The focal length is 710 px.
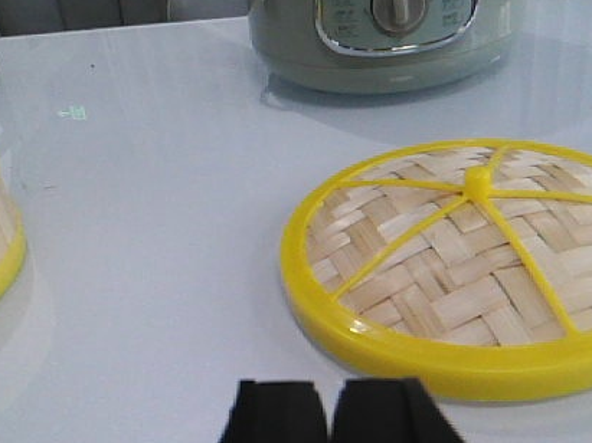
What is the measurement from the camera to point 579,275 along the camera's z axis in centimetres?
33.1

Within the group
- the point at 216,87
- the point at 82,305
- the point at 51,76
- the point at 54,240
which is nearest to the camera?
the point at 82,305

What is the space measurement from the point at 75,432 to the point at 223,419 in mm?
68

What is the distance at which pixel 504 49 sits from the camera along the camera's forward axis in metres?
0.597

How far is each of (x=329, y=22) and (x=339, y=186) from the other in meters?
0.167

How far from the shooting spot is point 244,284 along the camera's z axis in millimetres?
407

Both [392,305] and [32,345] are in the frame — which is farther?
[32,345]

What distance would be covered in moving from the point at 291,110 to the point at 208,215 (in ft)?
0.565

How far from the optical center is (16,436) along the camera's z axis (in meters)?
0.328

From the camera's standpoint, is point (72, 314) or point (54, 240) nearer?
point (72, 314)

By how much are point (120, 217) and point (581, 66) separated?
416 mm

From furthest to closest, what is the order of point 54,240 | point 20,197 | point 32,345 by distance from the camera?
point 20,197 > point 54,240 > point 32,345

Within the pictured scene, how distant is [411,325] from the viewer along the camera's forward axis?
0.325 metres

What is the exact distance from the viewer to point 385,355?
31.9cm

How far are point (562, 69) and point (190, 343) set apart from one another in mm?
430

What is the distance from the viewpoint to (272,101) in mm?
633

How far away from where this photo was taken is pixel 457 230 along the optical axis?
14.16 inches

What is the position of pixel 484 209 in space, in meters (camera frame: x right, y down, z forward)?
(0.099, -0.006, 0.369)

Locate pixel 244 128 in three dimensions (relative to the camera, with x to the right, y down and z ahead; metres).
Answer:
(-0.043, -0.077, 0.592)

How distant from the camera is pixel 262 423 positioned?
9.8 cm

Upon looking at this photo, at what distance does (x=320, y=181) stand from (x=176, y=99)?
224mm

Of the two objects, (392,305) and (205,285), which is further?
(205,285)

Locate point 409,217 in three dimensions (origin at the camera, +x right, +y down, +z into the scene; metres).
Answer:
(0.061, -0.002, 0.378)
